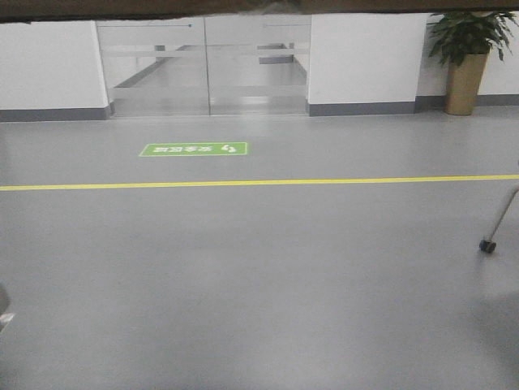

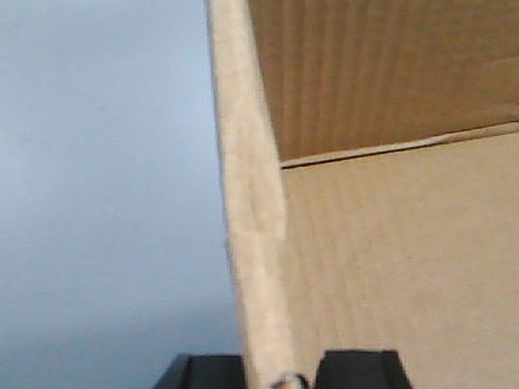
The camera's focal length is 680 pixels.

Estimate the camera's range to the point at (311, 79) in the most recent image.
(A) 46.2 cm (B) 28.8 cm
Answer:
(B) 28.8 cm
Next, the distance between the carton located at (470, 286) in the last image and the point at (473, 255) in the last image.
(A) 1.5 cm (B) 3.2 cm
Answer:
(A) 1.5 cm
